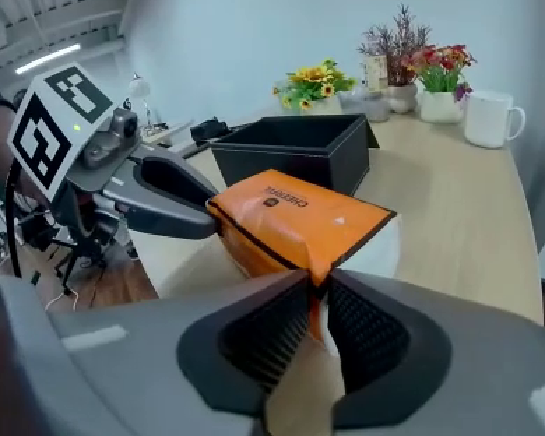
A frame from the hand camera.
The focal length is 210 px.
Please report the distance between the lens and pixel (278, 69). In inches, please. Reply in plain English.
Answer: The camera is separated from pixel (278, 69) by 43.3 inches.
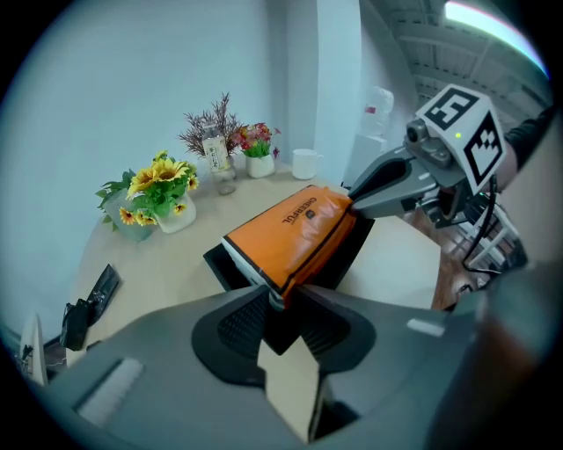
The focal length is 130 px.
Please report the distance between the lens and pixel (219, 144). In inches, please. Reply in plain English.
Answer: The camera is separated from pixel (219, 144) by 12.0 inches.
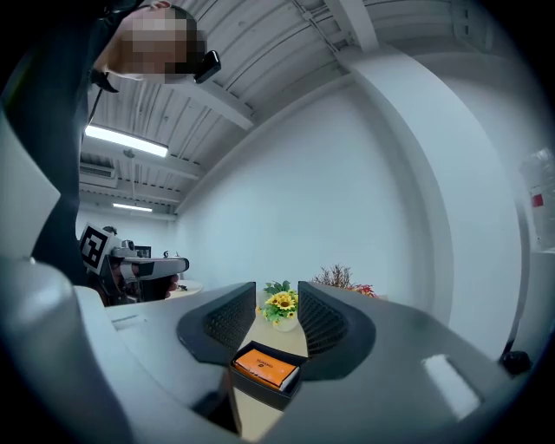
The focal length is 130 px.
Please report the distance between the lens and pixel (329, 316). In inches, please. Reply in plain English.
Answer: The camera is separated from pixel (329, 316) by 2.5 inches.
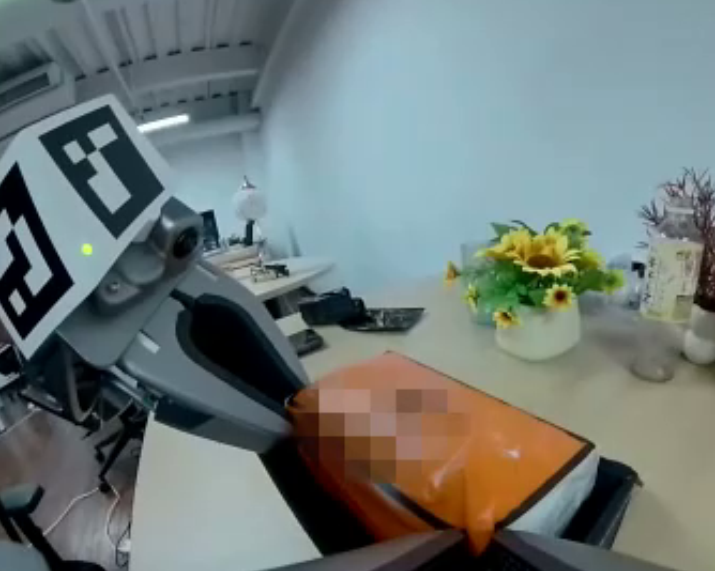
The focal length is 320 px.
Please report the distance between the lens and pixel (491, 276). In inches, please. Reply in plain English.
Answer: The camera is separated from pixel (491, 276) by 15.7 inches.
